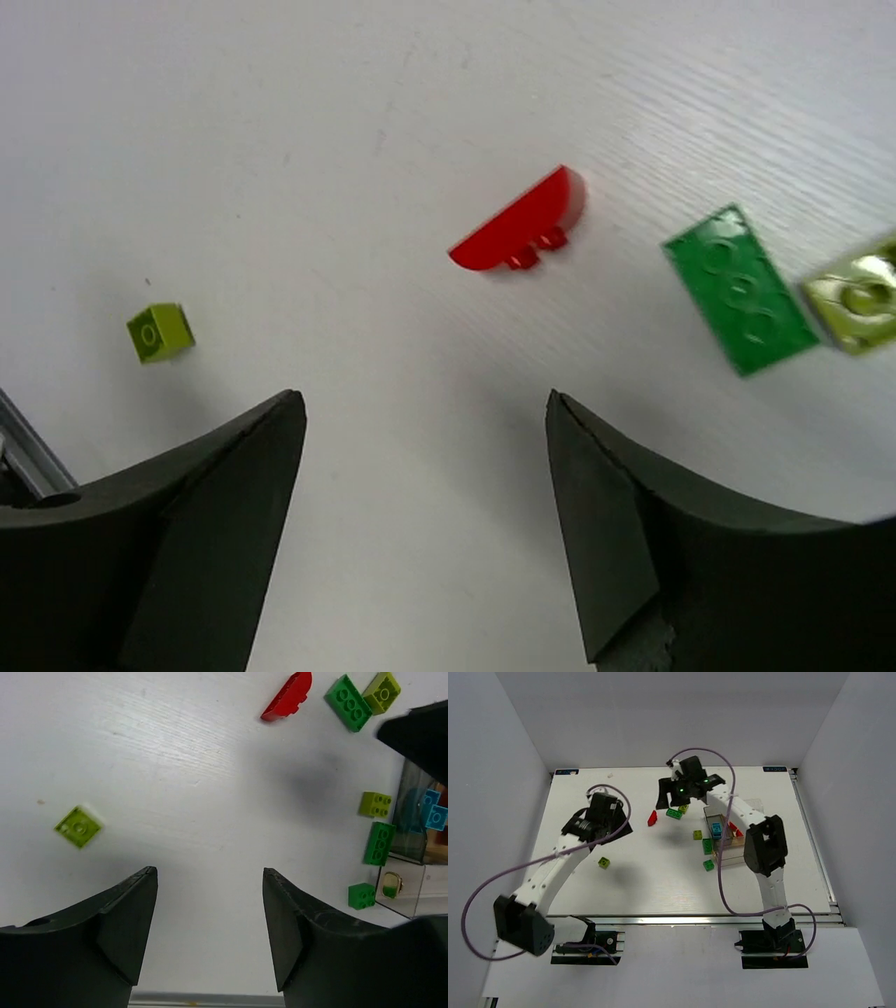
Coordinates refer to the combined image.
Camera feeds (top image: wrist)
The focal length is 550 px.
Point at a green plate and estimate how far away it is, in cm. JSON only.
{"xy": [740, 288], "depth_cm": 21.8}
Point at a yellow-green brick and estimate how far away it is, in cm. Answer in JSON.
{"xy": [857, 294], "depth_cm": 19.7}
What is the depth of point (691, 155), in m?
0.227
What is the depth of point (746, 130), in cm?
21.6
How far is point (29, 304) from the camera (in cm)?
46.2
